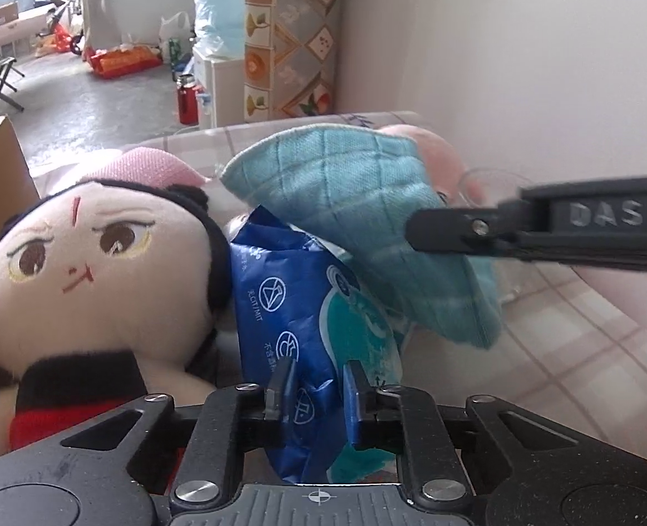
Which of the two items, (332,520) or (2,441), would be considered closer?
(332,520)

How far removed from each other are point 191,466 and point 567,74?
51.1 centimetres

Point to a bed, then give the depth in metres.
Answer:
[571,328], 0.263 metres

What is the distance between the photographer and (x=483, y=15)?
47.0 centimetres

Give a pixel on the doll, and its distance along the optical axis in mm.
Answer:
[97, 273], 159 mm

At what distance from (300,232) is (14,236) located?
14.5 centimetres

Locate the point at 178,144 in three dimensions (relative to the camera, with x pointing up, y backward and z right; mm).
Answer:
(127, -420, -156)

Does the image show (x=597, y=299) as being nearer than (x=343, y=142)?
No

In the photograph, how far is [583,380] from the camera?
0.22 meters

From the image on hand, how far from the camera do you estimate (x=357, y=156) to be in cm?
18.9

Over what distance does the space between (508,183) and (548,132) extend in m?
0.10

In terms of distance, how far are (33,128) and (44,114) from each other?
0.489ft

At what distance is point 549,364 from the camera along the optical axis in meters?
0.24

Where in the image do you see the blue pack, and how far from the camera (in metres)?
[314, 317], 0.139 metres

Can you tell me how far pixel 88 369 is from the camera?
0.14m

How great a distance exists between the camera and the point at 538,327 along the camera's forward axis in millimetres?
266

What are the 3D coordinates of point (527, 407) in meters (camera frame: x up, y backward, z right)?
(-0.083, -0.213, 0.119)

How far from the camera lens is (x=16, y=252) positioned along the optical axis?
0.16 meters

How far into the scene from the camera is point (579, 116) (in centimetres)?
39.1

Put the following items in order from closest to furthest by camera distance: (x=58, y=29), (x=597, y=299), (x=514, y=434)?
(x=514, y=434), (x=597, y=299), (x=58, y=29)
